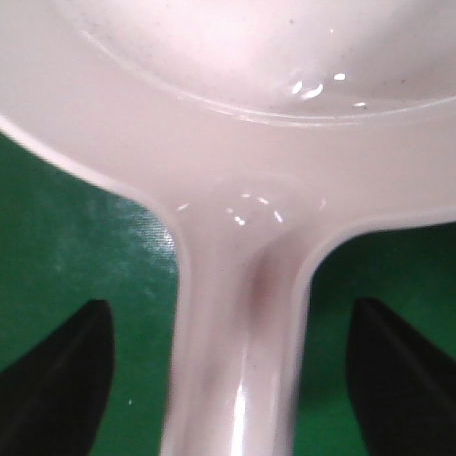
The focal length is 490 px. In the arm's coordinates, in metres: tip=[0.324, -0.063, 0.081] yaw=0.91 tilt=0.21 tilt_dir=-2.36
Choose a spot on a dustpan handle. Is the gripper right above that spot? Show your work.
Dustpan handle: at (233, 392)
Going straight down, the gripper lands at: (236, 333)
Error right in the picture ≈ 0.002 m
Error up in the picture ≈ -0.006 m
Picture right, in the arm's axes = (cos(yaw), sin(yaw)) = (cos(0.91), sin(0.91)) = (0.614, 0.790)
Picture up, in the arm's axes = (-sin(yaw), cos(yaw)) = (-0.790, 0.614)
Move = error right × picture right + error up × picture up = 0.002 × (0.614, 0.790) + (-0.006) × (-0.790, 0.614) = (0.006, -0.002) m
Goal = tip + move = (0.324, -0.063) + (0.006, -0.002) = (0.330, -0.065) m
Length of the move = √(0.006² + (-0.002)²) = 0.006 m
Lined up (within 0.02 m)? 0.006 < 0.02, so yes
